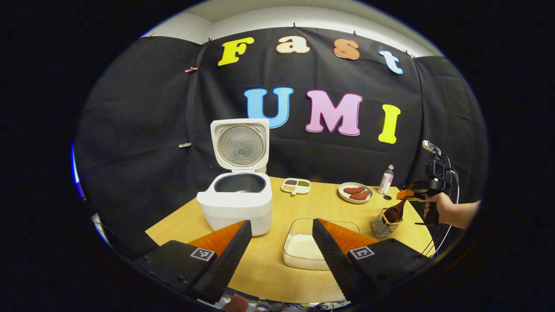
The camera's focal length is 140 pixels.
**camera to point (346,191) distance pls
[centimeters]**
69.7 centimeters or so.

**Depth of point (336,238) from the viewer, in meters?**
Depth: 0.097 meters.

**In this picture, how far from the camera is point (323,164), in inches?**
Its depth is about 33.0 inches.

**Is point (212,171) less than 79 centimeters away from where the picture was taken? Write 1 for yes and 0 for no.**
0

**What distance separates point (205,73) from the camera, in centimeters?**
78.7 centimeters.

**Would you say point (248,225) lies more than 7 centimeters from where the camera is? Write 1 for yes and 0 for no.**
1

